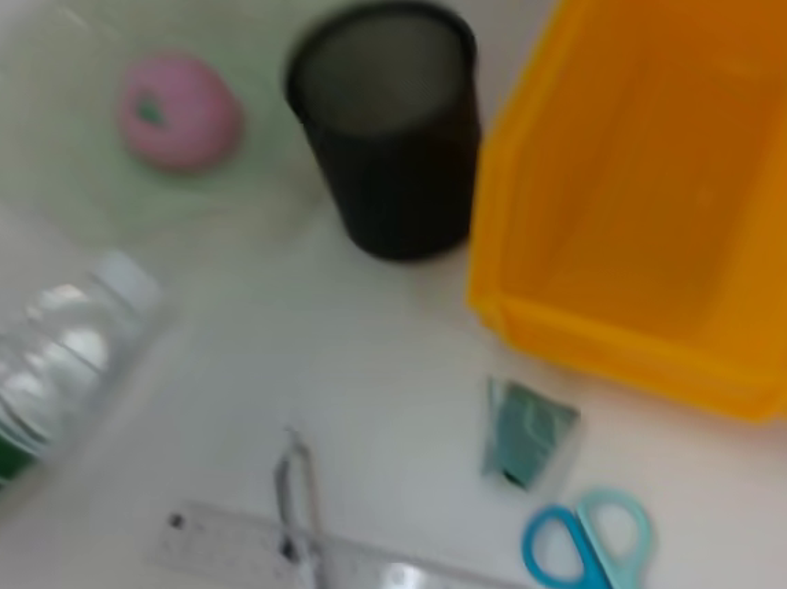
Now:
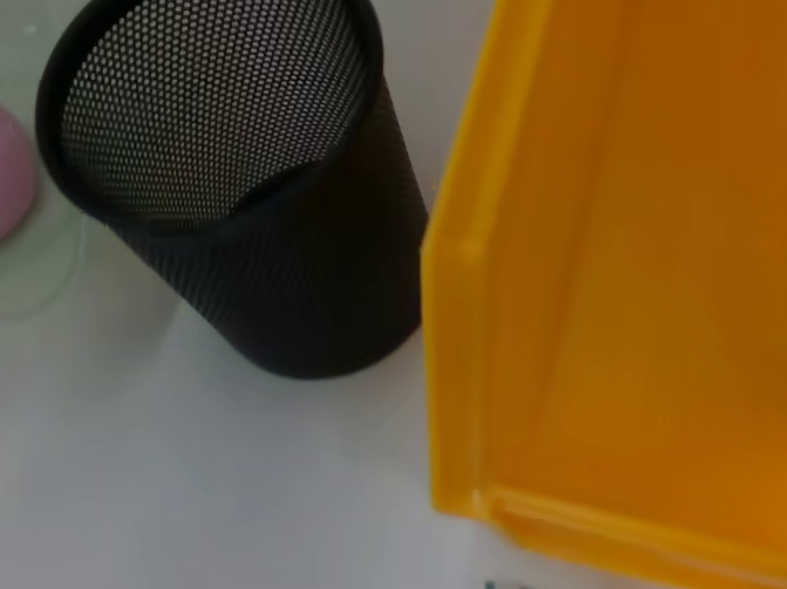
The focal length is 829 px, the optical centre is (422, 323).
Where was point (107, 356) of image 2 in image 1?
[271, 232]
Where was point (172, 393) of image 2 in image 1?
[310, 256]
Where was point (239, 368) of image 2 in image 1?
[353, 246]
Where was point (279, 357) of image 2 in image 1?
[381, 234]
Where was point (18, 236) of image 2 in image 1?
[221, 155]
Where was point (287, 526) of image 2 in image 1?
[373, 337]
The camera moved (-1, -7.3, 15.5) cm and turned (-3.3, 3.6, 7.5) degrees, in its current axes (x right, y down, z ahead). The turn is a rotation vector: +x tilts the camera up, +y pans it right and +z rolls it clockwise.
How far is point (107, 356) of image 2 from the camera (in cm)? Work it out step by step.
In image 1: (271, 232)
Lens distortion: small
Without the rotation = (271, 232) rotated by (3.3, -3.6, -7.5) degrees = (201, 206)
Parallax in y = 206 − 356 = -150 px
Pixels from centre = 206 − 323 = -117 px
Depth = (focal length × move down − pixels from centre × move ahead) ÷ parallax = (829 × (-7.3) − (-117) × 15.5) ÷ (-150) = (-6051.7 − (-1813.5)) ÷ (-150) = -4238.2 ÷ (-150) = 28.3 cm
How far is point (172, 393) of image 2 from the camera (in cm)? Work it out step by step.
In image 1: (310, 256)
Lens distortion: small
Without the rotation = (310, 256) rotated by (3.3, -3.6, -7.5) degrees = (245, 226)
Parallax in y = 226 − 393 = -167 px
Pixels from centre = 226 − 323 = -97 px
Depth = (focal length × move down − pixels from centre × move ahead) ÷ parallax = (829 × (-7.3) − (-97) × 15.5) ÷ (-167) = (-6051.7 − (-1503.5)) ÷ (-167) = -4548.2 ÷ (-167) = 27.2 cm
